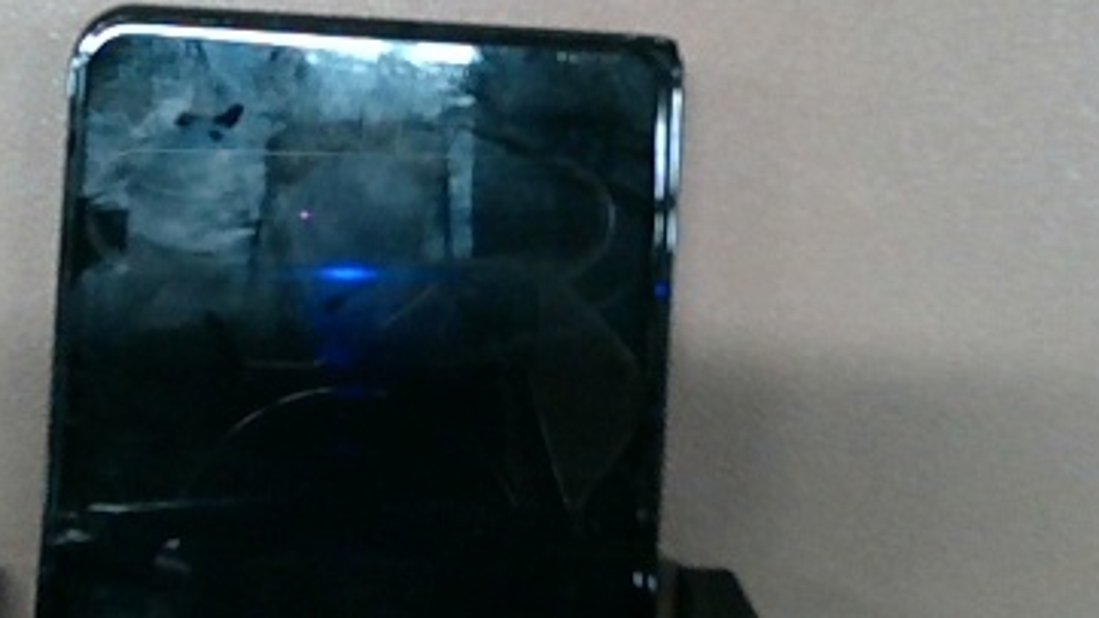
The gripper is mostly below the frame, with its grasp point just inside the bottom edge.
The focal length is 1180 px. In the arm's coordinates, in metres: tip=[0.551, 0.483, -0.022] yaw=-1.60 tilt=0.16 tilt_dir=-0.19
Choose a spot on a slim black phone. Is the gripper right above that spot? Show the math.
Slim black phone: at (357, 449)
Going straight down, the gripper lands at: (340, 594)
Gap right in the image ≈ 0.003 m
Gap up in the image ≈ 0.026 m
Image right, in the arm's axes = (cos(yaw), sin(yaw)) = (cos(-1.60), sin(-1.60)) = (-0.029, -1.000)
Image up, in the arm's axes = (-sin(yaw), cos(yaw)) = (1.000, -0.029)
Move = gap right * image right + gap up * image up = 0.003 * (-0.029, -1.000) + 0.026 * (1.000, -0.029) = (0.026, -0.004) m
Target = tip + move = (0.551, 0.483) + (0.026, -0.004) = (0.577, 0.479) m
Distance to move = sqrt(0.026^2 + (-0.004)^2) = 0.026 m
Lined up (within 0.02 m)? 0.026 >= 0.02, so no
